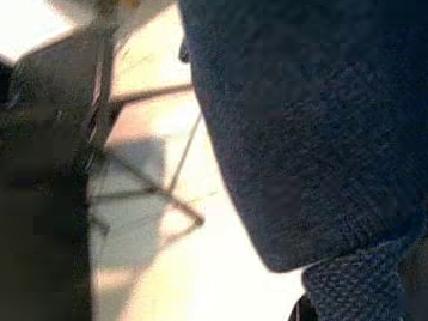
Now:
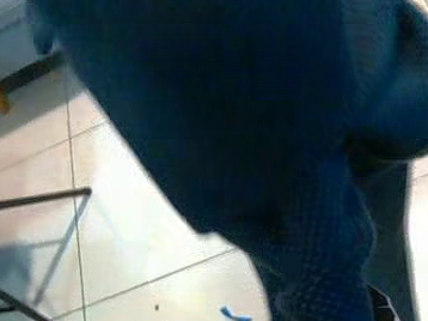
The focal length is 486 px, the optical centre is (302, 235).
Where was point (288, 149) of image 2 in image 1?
moved
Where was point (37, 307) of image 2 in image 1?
[172, 192]
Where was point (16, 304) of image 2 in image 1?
[156, 189]
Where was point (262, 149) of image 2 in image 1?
moved
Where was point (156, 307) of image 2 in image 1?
hidden
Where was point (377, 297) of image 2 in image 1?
on the gripper
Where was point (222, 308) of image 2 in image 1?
hidden
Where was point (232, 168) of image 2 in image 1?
moved
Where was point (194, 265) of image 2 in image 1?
hidden
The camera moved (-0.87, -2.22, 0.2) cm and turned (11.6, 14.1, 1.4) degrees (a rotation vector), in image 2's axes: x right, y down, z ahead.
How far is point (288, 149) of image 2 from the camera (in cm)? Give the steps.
Match in image 1: it moved, so can't triangulate
Estimated depth ≈ 6.5 cm
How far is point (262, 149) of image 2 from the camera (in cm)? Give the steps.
Match in image 1: it moved, so can't triangulate
Estimated depth ≈ 6.5 cm
